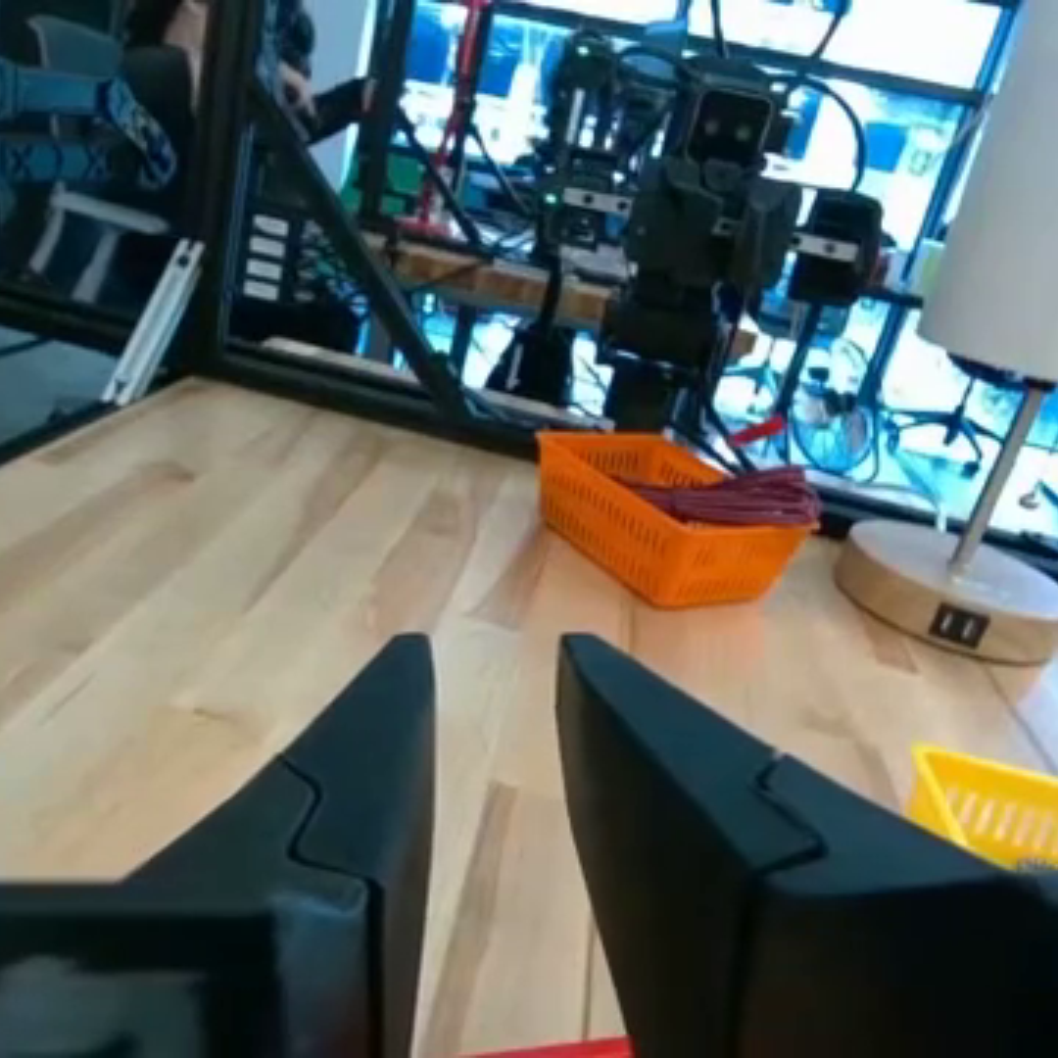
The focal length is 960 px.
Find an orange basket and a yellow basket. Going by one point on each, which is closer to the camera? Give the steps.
Orange basket: at (680, 562), depth ≈ 53.2 cm
Yellow basket: at (1033, 821), depth ≈ 34.2 cm
Depths: 34.2 < 53.2
Answer: yellow basket
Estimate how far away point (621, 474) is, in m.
0.670
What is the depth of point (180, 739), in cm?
36.3
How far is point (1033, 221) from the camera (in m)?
0.511
